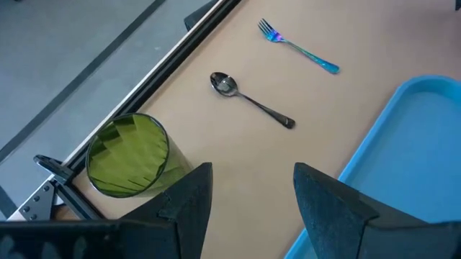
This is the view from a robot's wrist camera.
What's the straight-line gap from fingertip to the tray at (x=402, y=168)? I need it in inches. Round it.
about 14 in
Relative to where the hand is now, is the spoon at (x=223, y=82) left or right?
left
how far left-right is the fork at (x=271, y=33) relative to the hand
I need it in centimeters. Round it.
right by 7 cm
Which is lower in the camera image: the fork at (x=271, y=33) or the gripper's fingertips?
the gripper's fingertips
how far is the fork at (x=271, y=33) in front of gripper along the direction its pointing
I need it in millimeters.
about 406 mm
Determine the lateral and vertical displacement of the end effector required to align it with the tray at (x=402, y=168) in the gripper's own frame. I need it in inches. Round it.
right by 10 in; down by 5 in
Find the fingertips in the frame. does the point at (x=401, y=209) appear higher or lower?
lower
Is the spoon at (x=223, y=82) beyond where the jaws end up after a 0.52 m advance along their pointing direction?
no
